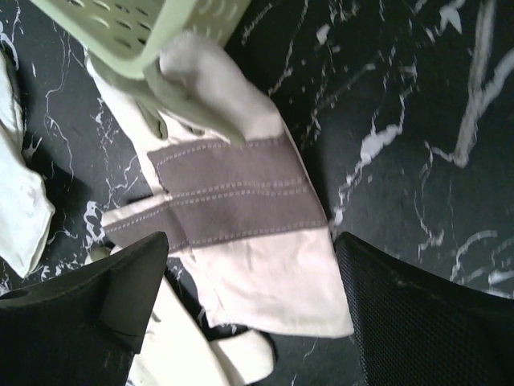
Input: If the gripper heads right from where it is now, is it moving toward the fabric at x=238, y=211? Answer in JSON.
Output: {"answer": false}
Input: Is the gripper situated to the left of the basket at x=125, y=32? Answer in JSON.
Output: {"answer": false}
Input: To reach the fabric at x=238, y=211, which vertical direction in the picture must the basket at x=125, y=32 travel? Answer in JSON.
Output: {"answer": "down"}
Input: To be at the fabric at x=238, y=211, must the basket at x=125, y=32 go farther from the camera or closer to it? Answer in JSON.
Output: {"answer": "farther"}
